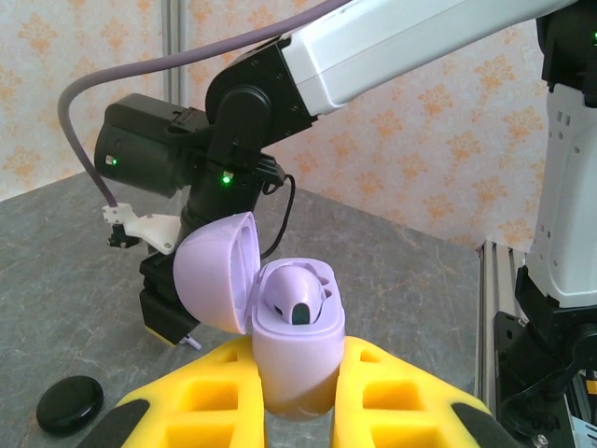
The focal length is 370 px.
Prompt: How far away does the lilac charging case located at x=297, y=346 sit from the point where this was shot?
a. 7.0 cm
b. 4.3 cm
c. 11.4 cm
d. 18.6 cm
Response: a

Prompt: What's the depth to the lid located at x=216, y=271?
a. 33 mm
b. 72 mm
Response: b

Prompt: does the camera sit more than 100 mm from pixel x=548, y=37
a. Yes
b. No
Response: a

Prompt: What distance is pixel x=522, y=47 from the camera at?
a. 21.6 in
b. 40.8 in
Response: a

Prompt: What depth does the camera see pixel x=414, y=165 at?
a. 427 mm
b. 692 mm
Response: b

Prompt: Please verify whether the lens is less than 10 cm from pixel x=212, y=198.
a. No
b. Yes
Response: a

